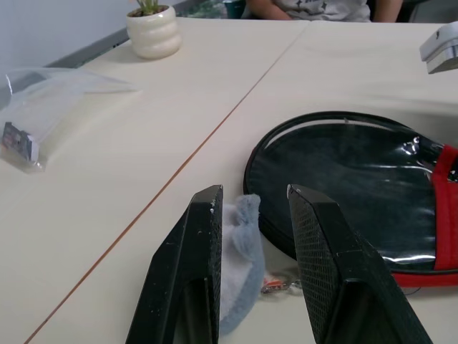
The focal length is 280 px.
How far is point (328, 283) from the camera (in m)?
0.06
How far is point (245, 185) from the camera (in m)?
0.25
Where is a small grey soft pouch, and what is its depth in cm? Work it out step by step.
Position in the image: (239, 258)
Edges: (242, 320), (246, 195)
Span in pixels = √((246 - 242)² + (320 - 195)²) = 125 px
Actual span ≈ 8.3 cm
Distance from the camera = focal length · actual span / span in pixels = 280 · 8.3 / 125 = 18.6 cm
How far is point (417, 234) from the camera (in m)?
0.20
